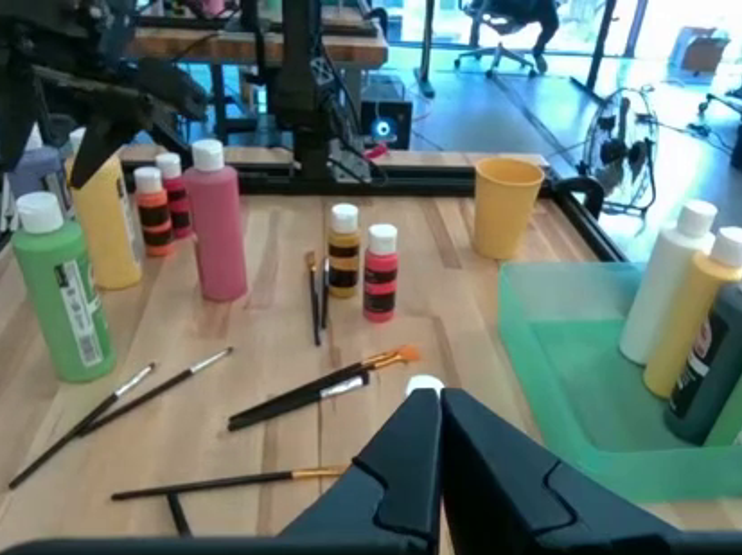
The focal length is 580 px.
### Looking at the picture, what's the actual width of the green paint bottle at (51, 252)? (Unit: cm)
4.9 cm

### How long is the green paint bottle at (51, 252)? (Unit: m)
0.163 m

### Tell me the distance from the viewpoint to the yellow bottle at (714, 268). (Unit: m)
0.461 m

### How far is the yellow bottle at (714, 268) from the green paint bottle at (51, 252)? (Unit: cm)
51.3 cm

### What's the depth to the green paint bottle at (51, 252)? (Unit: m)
0.430 m

